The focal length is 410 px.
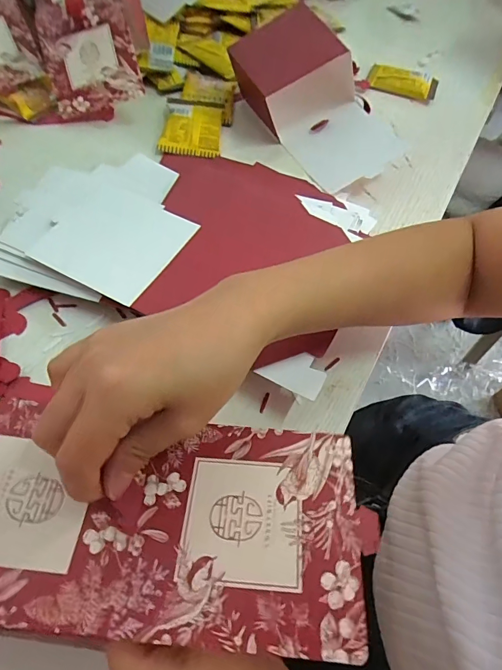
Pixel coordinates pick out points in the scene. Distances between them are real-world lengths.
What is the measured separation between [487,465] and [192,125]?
440mm

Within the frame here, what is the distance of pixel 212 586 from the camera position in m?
0.177

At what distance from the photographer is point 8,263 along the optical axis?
33.6 cm

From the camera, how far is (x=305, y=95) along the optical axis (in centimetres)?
45.2

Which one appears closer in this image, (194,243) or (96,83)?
(194,243)

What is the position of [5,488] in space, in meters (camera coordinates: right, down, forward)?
(-0.119, 0.074, 0.197)

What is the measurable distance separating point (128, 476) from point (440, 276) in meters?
0.217

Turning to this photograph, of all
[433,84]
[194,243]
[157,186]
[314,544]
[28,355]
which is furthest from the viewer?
[433,84]

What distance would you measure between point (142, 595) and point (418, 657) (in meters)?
0.202

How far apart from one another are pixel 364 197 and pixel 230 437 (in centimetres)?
33.2

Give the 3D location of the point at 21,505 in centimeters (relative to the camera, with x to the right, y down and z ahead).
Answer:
(-11.0, 8.1, 19.4)

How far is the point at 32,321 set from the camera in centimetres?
32.7

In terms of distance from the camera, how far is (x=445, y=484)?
302 millimetres

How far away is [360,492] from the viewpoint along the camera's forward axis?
0.438 m

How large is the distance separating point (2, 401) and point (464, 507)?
297mm

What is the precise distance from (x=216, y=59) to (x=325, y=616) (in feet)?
2.013

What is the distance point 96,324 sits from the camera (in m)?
0.331

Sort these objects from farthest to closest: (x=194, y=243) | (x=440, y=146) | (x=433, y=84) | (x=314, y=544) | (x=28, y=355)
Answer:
(x=433, y=84)
(x=440, y=146)
(x=194, y=243)
(x=28, y=355)
(x=314, y=544)

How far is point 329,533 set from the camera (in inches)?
7.49

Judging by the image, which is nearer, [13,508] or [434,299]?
[13,508]

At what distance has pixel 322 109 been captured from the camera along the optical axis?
0.476 m

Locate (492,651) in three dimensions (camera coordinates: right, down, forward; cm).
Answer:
(11.1, 14.6, 18.8)
